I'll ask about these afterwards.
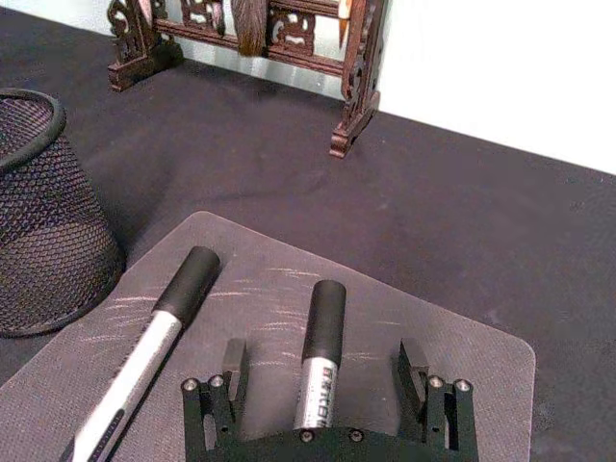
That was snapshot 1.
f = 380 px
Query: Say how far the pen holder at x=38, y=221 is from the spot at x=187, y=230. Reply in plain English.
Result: approx 98 mm
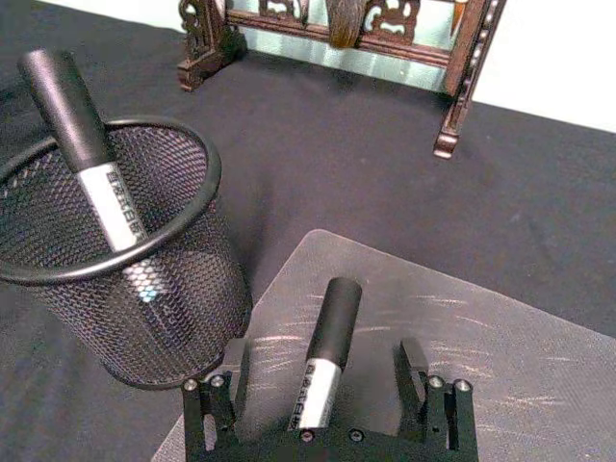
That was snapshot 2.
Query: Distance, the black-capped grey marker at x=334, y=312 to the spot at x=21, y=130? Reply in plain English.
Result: 324 mm or so.
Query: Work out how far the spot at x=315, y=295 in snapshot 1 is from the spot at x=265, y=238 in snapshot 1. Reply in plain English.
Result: About 65 mm, straight-line.
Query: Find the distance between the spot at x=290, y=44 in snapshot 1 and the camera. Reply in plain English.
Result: I'd estimate 338 mm.
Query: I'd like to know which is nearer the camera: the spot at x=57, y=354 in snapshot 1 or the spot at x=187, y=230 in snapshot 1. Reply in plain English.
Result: Closer: the spot at x=57, y=354 in snapshot 1
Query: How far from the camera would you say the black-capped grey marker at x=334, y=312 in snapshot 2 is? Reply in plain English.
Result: That's 188 mm.
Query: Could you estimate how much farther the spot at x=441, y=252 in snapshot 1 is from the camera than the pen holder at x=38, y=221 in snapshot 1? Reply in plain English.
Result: About 87 mm further away.
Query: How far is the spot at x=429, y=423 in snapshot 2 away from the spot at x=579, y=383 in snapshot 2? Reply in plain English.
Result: ~109 mm
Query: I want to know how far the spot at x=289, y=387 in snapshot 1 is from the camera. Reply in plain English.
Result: The spot at x=289, y=387 in snapshot 1 sits about 185 mm away.
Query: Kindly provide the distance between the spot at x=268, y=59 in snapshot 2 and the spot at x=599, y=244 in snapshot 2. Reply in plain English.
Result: Just about 351 mm.
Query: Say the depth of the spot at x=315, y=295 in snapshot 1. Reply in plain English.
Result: I'd estimate 208 mm.
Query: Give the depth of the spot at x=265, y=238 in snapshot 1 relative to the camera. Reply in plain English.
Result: Roughly 255 mm from the viewpoint.
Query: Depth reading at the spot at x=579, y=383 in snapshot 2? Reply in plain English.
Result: Looks like 181 mm.
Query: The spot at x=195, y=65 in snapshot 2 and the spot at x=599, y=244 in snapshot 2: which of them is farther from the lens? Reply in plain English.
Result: the spot at x=195, y=65 in snapshot 2
